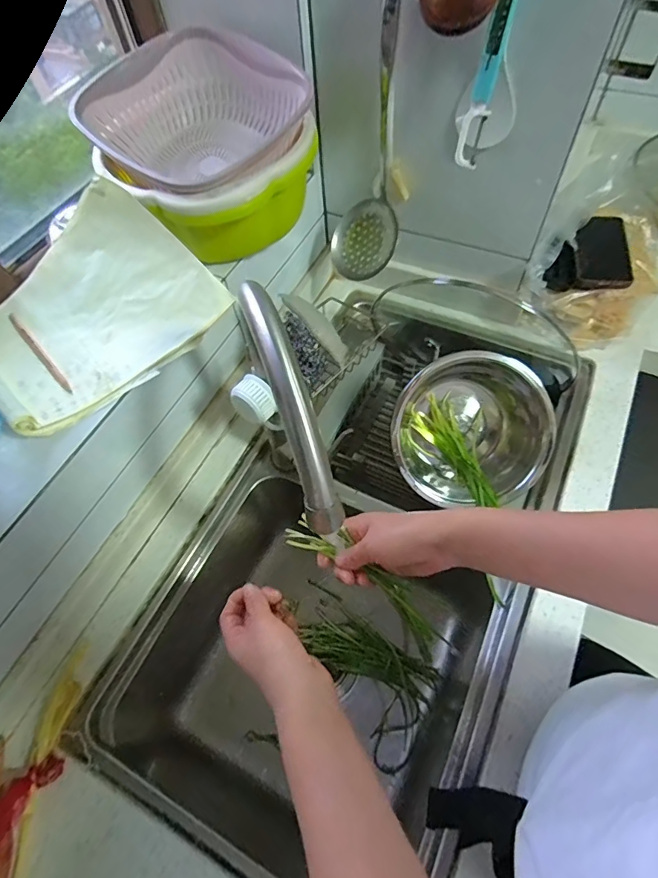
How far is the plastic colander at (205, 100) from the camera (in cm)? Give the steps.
Endpoints: (68, 111), (308, 109)
Physical span: about 28.9 cm
Span in pixels = sqrt((308 - 68)^2 + (111 - 109)^2) = 240 px
Focal length: about 460 px
Depth = focal length * physical span / span in pixels = 460 * 28.9 / 240 = 55.4 cm
